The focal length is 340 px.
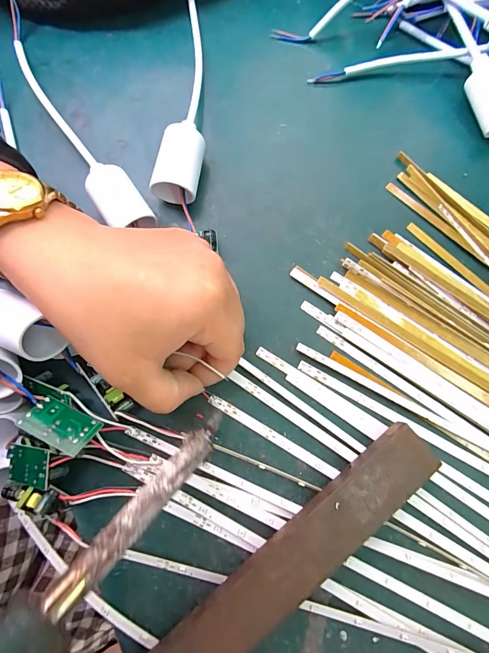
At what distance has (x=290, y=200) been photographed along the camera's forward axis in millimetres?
239

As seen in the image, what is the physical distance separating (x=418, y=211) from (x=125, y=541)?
0.260 metres

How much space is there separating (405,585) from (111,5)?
0.442m

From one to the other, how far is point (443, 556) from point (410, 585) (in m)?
0.025

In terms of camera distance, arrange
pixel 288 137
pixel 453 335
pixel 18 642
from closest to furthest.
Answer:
pixel 18 642 → pixel 453 335 → pixel 288 137

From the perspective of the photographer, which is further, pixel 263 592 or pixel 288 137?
pixel 288 137

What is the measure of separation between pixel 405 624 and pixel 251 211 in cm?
26.6

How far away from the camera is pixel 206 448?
16.4 centimetres

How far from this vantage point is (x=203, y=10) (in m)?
0.276

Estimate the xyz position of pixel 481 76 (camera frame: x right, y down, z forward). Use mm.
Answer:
(171, -179, 236)

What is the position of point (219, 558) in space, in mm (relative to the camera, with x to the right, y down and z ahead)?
(-14, 132, 190)

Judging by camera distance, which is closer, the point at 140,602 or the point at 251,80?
the point at 140,602

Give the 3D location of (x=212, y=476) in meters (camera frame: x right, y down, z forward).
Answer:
(-0.018, 0.088, 0.196)

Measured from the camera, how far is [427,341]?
0.210 m

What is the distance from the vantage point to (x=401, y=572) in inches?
7.33

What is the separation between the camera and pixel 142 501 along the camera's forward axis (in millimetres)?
146

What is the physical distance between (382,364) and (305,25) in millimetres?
272

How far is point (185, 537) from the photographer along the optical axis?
7.58 inches

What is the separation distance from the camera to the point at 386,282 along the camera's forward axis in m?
0.219

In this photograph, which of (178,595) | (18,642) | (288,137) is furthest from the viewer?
(288,137)

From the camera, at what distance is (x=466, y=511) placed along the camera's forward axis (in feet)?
0.630

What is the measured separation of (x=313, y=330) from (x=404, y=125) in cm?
18.0
